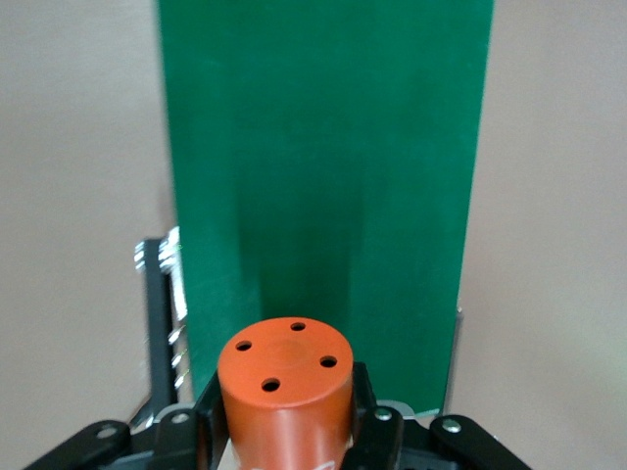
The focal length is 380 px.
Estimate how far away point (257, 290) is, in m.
0.20
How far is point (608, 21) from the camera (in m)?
0.26
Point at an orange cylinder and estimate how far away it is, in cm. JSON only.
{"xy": [284, 367], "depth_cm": 12.4}
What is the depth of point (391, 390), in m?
0.23
